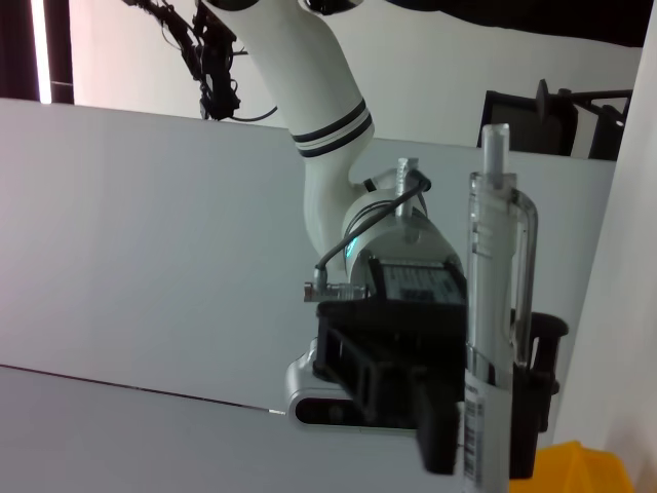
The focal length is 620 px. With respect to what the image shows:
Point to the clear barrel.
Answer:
(492, 339)

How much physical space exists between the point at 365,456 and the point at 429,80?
178.6 cm

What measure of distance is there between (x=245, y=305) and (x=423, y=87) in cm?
168.9

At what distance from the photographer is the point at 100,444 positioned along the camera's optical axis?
0.791 m

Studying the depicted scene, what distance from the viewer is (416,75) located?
7.634 ft

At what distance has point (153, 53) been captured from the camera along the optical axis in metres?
2.575

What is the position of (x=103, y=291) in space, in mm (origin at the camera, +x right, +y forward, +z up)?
(-309, 891, -60)

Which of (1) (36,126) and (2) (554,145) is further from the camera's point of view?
(2) (554,145)

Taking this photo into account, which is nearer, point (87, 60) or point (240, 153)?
point (240, 153)

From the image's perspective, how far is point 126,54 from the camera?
8.514ft

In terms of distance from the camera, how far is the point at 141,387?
913 mm

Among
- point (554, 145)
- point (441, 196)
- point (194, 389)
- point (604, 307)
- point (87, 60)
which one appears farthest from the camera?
point (87, 60)

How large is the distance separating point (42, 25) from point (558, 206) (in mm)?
2538

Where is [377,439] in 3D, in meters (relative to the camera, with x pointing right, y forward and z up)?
(0.075, 0.846, -0.257)

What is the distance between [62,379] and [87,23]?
6.848 ft

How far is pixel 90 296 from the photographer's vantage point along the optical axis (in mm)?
895

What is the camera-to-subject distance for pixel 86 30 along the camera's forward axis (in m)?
2.599

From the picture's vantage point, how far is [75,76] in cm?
265.5
